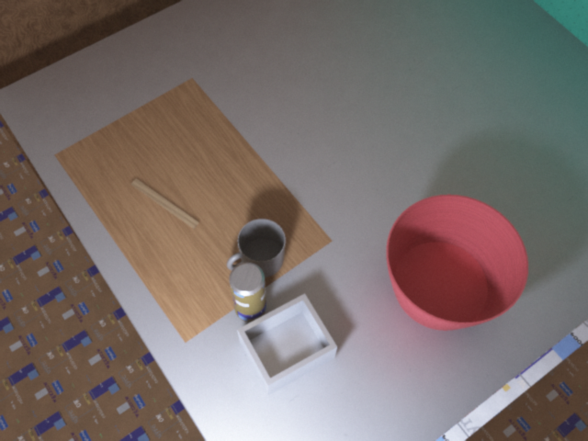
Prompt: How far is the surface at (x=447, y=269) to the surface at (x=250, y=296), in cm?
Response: 36.4 centimetres

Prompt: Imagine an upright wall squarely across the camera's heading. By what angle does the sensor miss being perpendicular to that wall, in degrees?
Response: 27°

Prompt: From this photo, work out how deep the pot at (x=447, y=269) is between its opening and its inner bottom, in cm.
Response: 11.5 centimetres

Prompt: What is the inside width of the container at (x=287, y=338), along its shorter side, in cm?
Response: 8.3 centimetres

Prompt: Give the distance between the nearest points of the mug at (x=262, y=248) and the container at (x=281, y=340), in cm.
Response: 7.4 centimetres

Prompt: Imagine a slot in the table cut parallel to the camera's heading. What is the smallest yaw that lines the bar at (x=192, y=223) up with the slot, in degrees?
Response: 55°

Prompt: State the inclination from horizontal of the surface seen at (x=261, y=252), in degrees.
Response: 0°

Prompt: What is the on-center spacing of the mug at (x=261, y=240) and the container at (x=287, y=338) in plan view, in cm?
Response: 16.8 centimetres

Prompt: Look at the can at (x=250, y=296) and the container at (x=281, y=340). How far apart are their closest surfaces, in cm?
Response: 1.6 centimetres

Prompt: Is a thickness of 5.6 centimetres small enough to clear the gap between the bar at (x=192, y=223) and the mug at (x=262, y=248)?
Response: Yes

